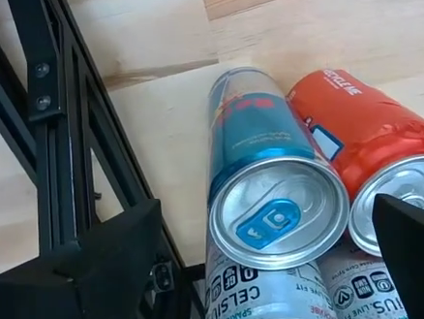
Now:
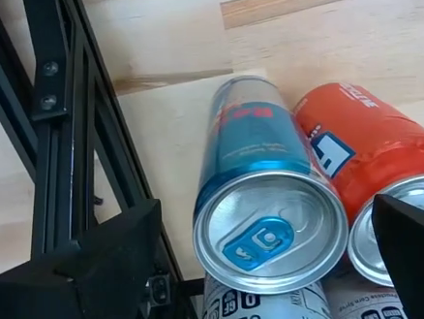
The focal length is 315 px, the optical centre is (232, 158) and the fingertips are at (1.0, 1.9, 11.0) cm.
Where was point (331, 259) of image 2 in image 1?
[334, 235]
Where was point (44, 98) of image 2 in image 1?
[38, 99]
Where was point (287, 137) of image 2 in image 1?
[289, 125]
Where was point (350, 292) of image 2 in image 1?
[342, 261]
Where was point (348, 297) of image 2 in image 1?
[339, 265]
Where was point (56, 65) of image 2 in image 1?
[47, 66]
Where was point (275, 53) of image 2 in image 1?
[259, 41]
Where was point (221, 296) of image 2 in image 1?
[221, 272]
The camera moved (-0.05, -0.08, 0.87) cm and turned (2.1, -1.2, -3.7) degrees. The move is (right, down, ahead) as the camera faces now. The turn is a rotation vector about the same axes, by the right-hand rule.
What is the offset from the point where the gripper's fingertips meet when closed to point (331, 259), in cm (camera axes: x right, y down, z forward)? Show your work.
Same point in image 1: (334, 235)
Lens distortion: small
Corrected for the turn = (334, 235) rotated by (-2.1, 1.2, 3.7) degrees = (337, 255)
Shift in x = 337 − 331 = 6 px, too small to triangulate
Estimated depth ≈ 11.8 cm
Right of the camera = (x − centre x) × depth ÷ focal length = (331 − 232) × 11.8 ÷ 315 = 3.7 cm
Down from the camera = (y − centre y) × depth ÷ focal length = (259 − 158) × 11.8 ÷ 315 = 3.8 cm
Offset = (right, down, depth) − fingertips = (3.7, 3.8, 11.8) − (1.0, 1.9, 11.0) = (2.7, 1.9, 0.8) cm
Between the fingers? no
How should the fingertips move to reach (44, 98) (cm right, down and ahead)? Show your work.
Same point in image 1: (38, 99)
Lens distortion: small
Corrected for the turn = (38, 99) rotated by (-2.1, 1.2, 3.7) degrees = (52, 100)
Shift in x = 52 − 44 = 8 px, too small to triangulate
Estimated depth ≈ 16.3 cm
Right of the camera ≈ -9.9 cm
Down from the camera ≈ -3.1 cm
Offset = (right, down, depth) − fingertips = (-9.9, -3.1, 16.3) − (1.0, 1.9, 11.0) = (-10.9, -5.0, 5.3) cm
Between the fingers? no
